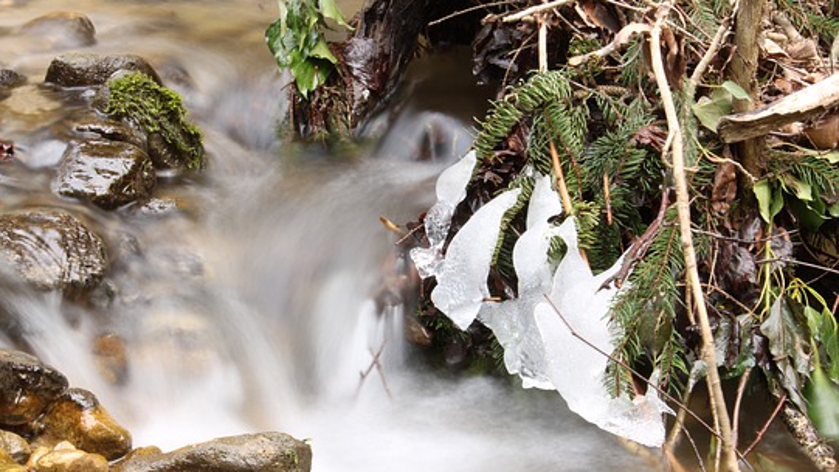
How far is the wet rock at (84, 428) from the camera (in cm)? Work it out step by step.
Opposite edges: (44, 413), (132, 447)
Physical size: about 33.7 cm
Size in pixels = sqrt((132 - 44)^2 + (447 - 413)^2) = 94 px
Focal length: about 1030 px
Depth = focal length * physical size / size in pixels = 1030 * 33.7 / 94 = 369.3 cm
